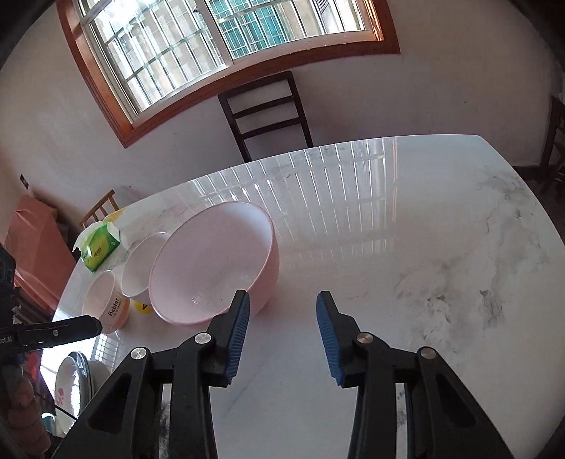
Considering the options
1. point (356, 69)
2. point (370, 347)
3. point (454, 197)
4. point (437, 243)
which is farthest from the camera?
point (356, 69)

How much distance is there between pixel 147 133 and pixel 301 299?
4.060ft

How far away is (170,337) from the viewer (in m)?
0.245

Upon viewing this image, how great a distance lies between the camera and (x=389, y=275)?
0.707 feet

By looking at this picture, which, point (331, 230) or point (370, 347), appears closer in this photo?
point (370, 347)

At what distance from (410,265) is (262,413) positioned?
220 millimetres

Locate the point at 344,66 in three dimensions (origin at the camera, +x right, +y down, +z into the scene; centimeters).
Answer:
(26.4, -69.8, 72.1)

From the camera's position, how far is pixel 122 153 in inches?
41.15

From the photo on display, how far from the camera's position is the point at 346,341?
0.230 ft

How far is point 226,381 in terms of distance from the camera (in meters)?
0.061

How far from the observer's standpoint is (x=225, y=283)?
245 mm

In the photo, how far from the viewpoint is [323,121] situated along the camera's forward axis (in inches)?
36.37

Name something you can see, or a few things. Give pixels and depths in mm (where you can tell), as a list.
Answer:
- dark chair (265, 112): 904 mm
- window (218, 44)

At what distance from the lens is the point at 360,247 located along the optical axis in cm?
25.3

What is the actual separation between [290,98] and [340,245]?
32.57 inches

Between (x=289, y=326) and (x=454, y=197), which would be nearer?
(x=289, y=326)

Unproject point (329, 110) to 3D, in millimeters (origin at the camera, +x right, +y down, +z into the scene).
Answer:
(211, -546, 880)

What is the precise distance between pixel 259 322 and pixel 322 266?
98mm
